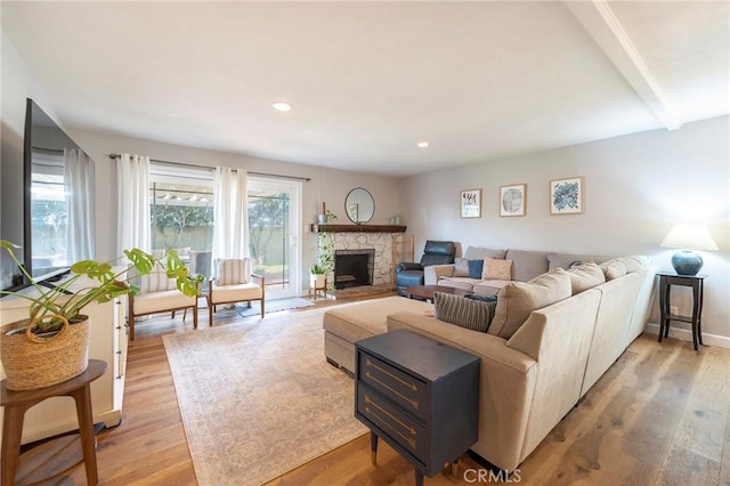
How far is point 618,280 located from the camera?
2227 mm

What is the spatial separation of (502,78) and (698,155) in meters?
2.60

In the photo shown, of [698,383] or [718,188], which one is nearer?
[698,383]

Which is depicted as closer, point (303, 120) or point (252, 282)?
point (303, 120)

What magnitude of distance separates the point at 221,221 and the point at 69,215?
2.14 meters

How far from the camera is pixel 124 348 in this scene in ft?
8.00

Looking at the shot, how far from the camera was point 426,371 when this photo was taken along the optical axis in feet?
4.11

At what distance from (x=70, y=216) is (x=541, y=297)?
3113mm

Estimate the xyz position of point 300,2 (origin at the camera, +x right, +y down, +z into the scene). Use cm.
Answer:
(-32, -119, 151)

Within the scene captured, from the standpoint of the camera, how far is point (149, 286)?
11.3 feet

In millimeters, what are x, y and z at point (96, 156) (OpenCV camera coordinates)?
(-3167, -1015, 3588)

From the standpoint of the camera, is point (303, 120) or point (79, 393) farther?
point (303, 120)

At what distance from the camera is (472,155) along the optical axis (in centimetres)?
456

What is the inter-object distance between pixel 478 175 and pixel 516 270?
5.63 feet

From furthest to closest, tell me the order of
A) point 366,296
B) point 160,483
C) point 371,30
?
point 366,296
point 371,30
point 160,483

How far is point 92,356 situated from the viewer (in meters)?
1.78

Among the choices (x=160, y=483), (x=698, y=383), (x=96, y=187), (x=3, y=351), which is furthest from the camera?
(x=96, y=187)

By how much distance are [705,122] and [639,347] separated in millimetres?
2364

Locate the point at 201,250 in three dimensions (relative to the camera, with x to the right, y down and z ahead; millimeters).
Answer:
(-2315, 105, 4305)

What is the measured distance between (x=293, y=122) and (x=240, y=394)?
8.32ft

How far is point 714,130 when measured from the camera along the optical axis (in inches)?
119

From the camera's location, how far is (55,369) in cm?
123

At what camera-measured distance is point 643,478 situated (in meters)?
1.45
